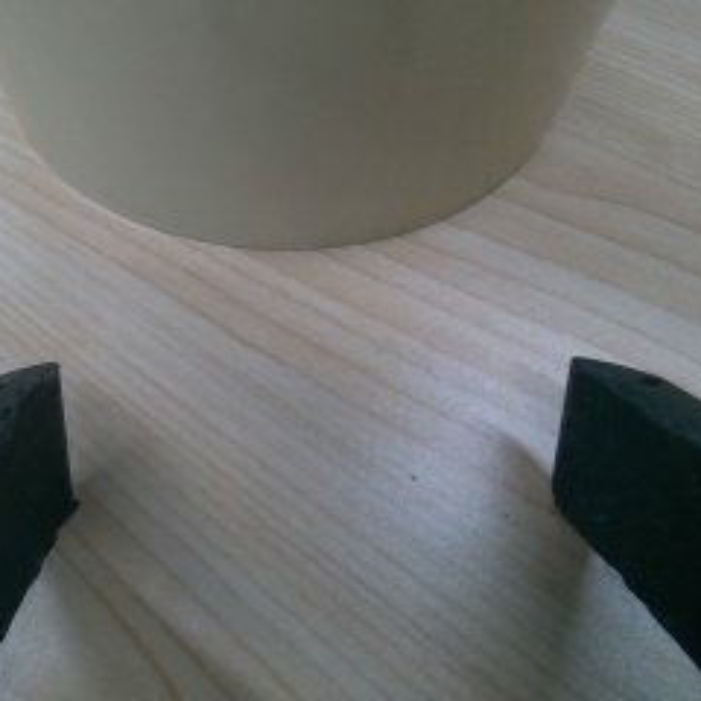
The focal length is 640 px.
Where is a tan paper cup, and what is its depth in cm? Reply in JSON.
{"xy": [261, 124], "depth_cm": 10.0}
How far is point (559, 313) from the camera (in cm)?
11.9
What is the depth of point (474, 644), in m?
0.091
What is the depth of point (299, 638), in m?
0.092
